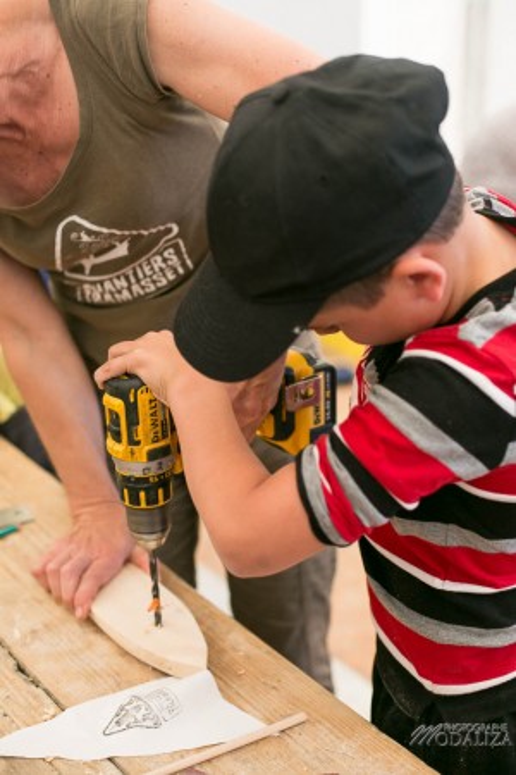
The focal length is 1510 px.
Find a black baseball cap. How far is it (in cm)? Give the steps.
Pixel: (312, 204)
Edge pixels: (195, 365), (415, 62)
Apparent size = √((415 - 195)² + (365 - 62)²) = 374 px
Real size ≈ 24.0 cm
Depth = focal length × real size / apparent size = 1510 × 24.0 / 374 = 96.9 cm
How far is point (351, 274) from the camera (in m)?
0.974
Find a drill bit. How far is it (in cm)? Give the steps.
Pixel: (155, 589)
Edge pixels: (152, 550), (159, 626)
Apparent size = √((159 - 152)² + (626 - 550)²) = 76 px
Real size ≈ 6.6 cm
Depth = focal length × real size / apparent size = 1510 × 6.6 / 76 = 131.1 cm
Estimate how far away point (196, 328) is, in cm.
106.1
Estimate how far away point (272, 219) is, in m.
0.962
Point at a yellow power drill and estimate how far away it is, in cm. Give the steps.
Pixel: (162, 457)
Edge pixels: (117, 481), (334, 378)
Apparent size = √((334 - 117)² + (481 - 378)²) = 240 px
Real size ≈ 19.4 cm
Depth = focal length × real size / apparent size = 1510 × 19.4 / 240 = 122.1 cm
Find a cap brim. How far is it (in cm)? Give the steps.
Pixel: (234, 328)
Edge pixels: (176, 322), (296, 334)
Apparent size = √((296 - 176)² + (334 - 322)²) = 121 px
Real size ≈ 8.3 cm
Depth = focal length × real size / apparent size = 1510 × 8.3 / 121 = 103.6 cm
